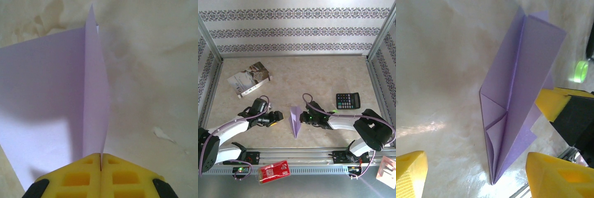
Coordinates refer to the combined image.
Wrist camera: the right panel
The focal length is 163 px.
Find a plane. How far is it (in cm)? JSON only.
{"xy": [519, 95], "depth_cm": 17.1}
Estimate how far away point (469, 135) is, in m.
0.160
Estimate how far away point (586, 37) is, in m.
0.331
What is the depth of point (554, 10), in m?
0.214
